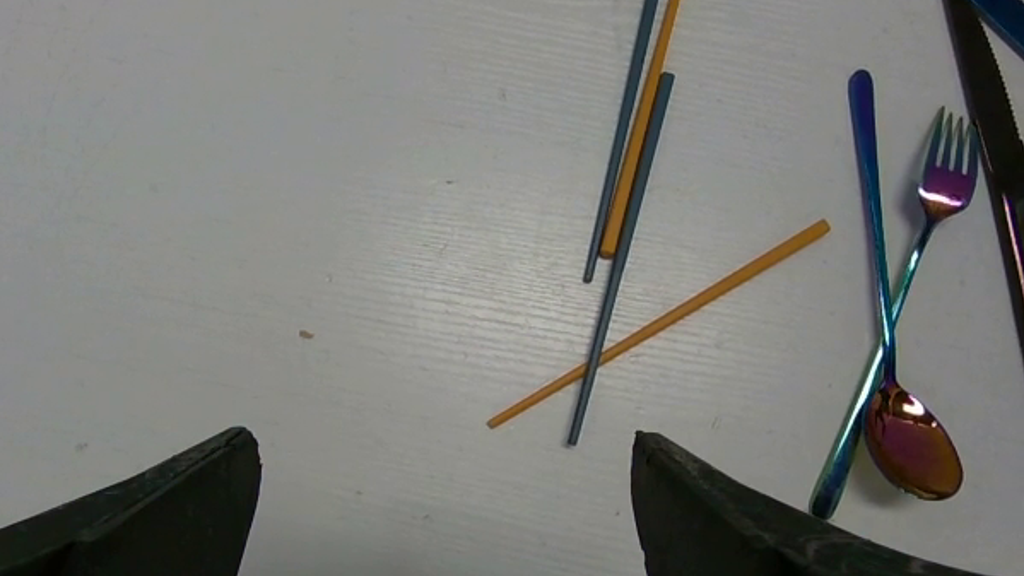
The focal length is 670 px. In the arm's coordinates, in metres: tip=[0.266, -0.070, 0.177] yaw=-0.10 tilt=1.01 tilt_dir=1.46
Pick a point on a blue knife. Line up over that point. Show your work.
Blue knife: at (994, 0)
Spot straight below the gripper: (448, 450)
Error right in the picture ≈ 0.269 m
Error up in the picture ≈ 0.222 m
Picture right, in the arm's axes = (cos(yaw), sin(yaw)) = (cos(-0.10), sin(-0.10)) = (0.995, -0.100)
Picture up, in the arm's axes = (-sin(yaw), cos(yaw)) = (0.100, 0.995)
Move = error right × picture right + error up × picture up = 0.269 × (0.995, -0.100) + 0.222 × (0.100, 0.995) = (0.290, 0.194) m
New position = tip + move = (0.266, -0.070) + (0.290, 0.194) = (0.556, 0.124) m
Distance to move = √(0.290² + 0.194²) = 0.349 m
Already lined up (within 0.02 m)? 0.349 ≥ 0.02, so no
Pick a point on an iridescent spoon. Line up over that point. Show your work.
Iridescent spoon: at (910, 445)
Spot straight below the gripper: (448, 450)
Error right in the picture ≈ 0.201 m
Error up in the picture ≈ 0.002 m
Picture right, in the arm's axes = (cos(yaw), sin(yaw)) = (cos(-0.10), sin(-0.10)) = (0.995, -0.100)
Picture up, in the arm's axes = (-sin(yaw), cos(yaw)) = (0.100, 0.995)
Move = error right × picture right + error up × picture up = 0.201 × (0.995, -0.100) + 0.002 × (0.100, 0.995) = (0.200, -0.018) m
New position = tip + move = (0.266, -0.070) + (0.200, -0.018) = (0.466, -0.088) m
Distance to move = √(0.200² + (-0.018)²) = 0.201 m
Already lined up (within 0.02 m)? 0.201 ≥ 0.02, so no
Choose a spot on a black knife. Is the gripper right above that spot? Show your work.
Black knife: at (985, 91)
Spot straight below the gripper: (448, 450)
Error right in the picture ≈ 0.262 m
Error up in the picture ≈ 0.175 m
Picture right, in the arm's axes = (cos(yaw), sin(yaw)) = (cos(-0.10), sin(-0.10)) = (0.995, -0.100)
Picture up, in the arm's axes = (-sin(yaw), cos(yaw)) = (0.100, 0.995)
Move = error right × picture right + error up × picture up = 0.262 × (0.995, -0.100) + 0.175 × (0.100, 0.995) = (0.278, 0.148) m
New position = tip + move = (0.266, -0.070) + (0.278, 0.148) = (0.544, 0.078) m
Distance to move = √(0.278² + 0.148²) = 0.315 m
Lined up (within 0.02 m)? 0.315 ≥ 0.02, so no
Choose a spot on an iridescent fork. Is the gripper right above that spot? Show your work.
Iridescent fork: at (951, 168)
Spot straight below the gripper: (448, 450)
Error right in the picture ≈ 0.236 m
Error up in the picture ≈ 0.132 m
Picture right, in the arm's axes = (cos(yaw), sin(yaw)) = (cos(-0.10), sin(-0.10)) = (0.995, -0.100)
Picture up, in the arm's axes = (-sin(yaw), cos(yaw)) = (0.100, 0.995)
Move = error right × picture right + error up × picture up = 0.236 × (0.995, -0.100) + 0.132 × (0.100, 0.995) = (0.248, 0.108) m
New position = tip + move = (0.266, -0.070) + (0.248, 0.108) = (0.514, 0.038) m
Distance to move = √(0.248² + 0.108²) = 0.270 m
Lined up (within 0.02 m)? 0.270 ≥ 0.02, so no
